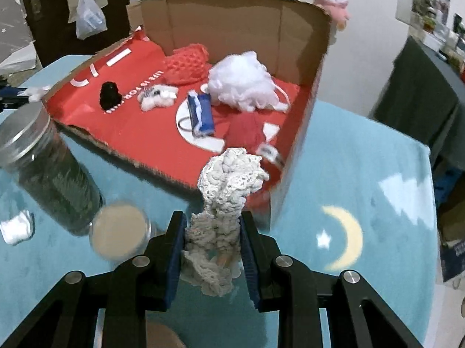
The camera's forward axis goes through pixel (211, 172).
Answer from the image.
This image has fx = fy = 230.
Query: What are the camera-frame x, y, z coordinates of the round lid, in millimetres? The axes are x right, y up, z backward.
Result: [-50, -41, -117]
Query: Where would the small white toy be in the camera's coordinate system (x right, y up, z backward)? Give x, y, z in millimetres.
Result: [-73, 88, -302]
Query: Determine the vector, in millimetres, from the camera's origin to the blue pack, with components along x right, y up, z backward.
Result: [-10, 56, -270]
